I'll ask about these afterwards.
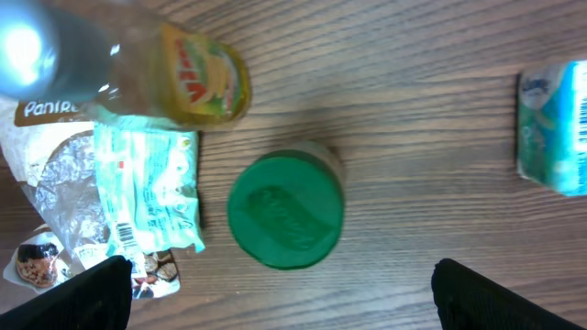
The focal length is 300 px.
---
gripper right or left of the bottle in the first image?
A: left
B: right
B: right
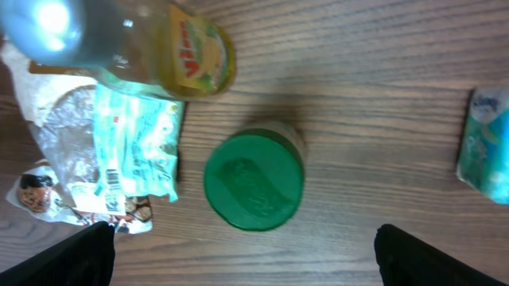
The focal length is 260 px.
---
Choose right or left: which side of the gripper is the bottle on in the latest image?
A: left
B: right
A: left
